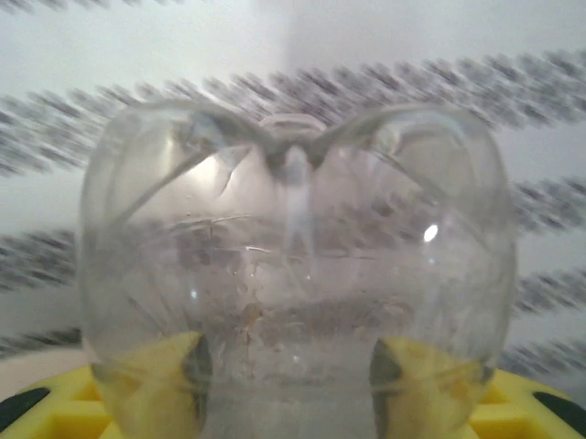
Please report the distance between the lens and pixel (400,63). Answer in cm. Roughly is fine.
Approx. 33 cm.
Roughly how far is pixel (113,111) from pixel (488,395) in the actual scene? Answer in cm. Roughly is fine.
Approx. 35 cm.
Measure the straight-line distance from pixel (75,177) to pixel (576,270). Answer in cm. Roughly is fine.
Approx. 61 cm.
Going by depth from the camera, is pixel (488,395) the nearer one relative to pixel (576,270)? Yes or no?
Yes.
